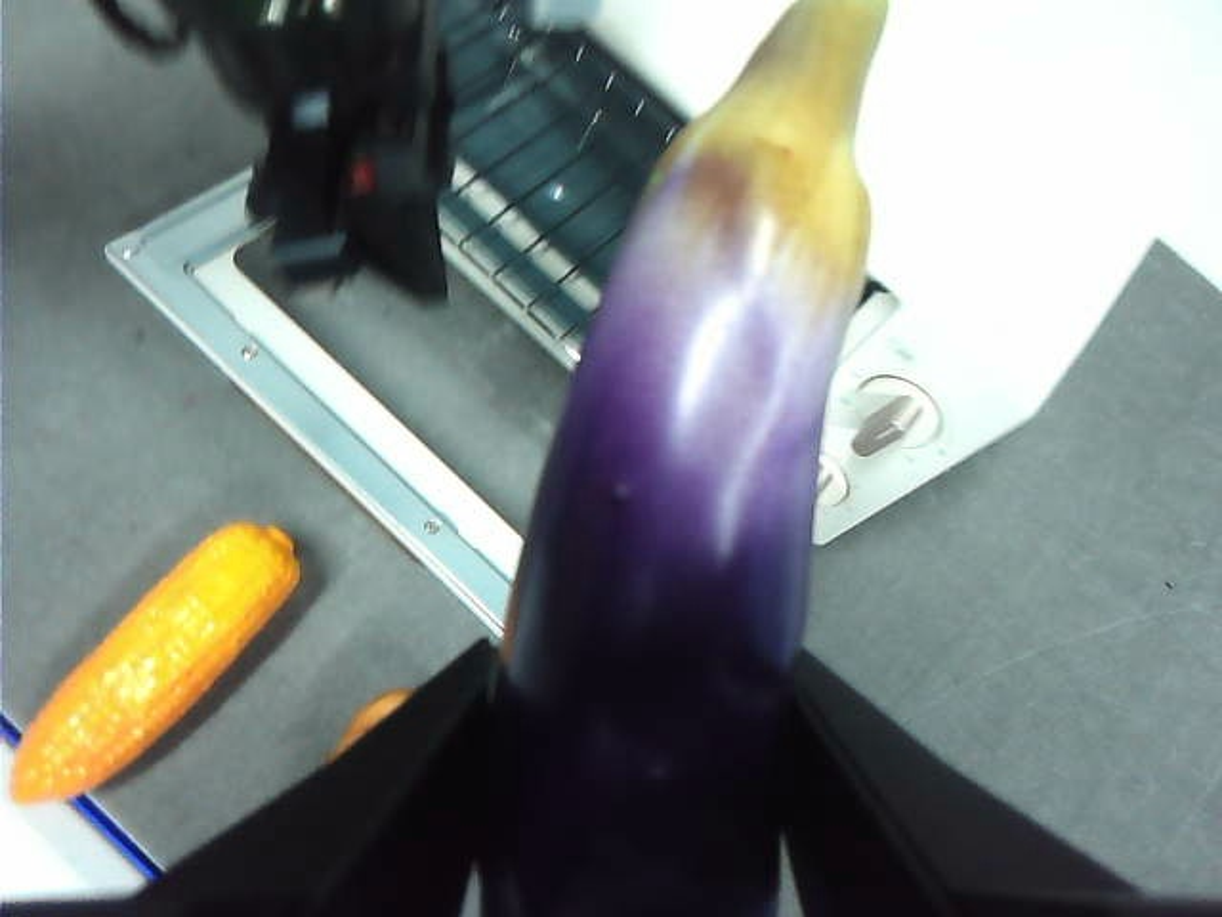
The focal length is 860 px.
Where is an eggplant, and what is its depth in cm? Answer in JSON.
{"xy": [652, 644], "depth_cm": 8.7}
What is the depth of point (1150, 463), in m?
0.606
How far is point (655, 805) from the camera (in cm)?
8.6
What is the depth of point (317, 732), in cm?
39.0
